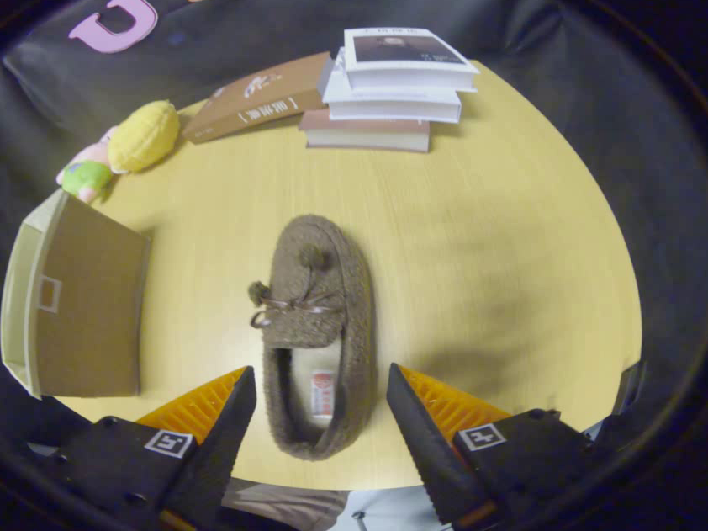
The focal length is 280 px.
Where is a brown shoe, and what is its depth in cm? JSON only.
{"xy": [320, 323], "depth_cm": 18.5}
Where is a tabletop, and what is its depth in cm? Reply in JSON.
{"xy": [494, 231], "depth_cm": 24.3}
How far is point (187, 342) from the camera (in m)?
0.295
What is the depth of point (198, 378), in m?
0.274
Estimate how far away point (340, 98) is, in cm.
27.9
